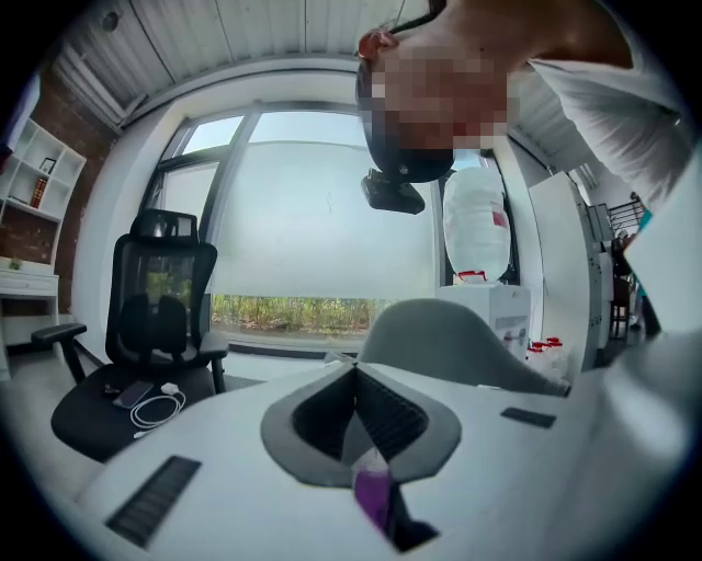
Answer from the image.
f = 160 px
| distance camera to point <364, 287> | 41.7 in. |
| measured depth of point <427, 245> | 44.2 in. |
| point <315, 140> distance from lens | 43.1 in. |
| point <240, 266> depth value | 38.6 in. |
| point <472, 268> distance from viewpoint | 20.9 in. |
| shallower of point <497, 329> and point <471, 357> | Point <471, 357>. |
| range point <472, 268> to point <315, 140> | 56.8 in. |
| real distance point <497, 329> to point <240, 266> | 52.5 in. |
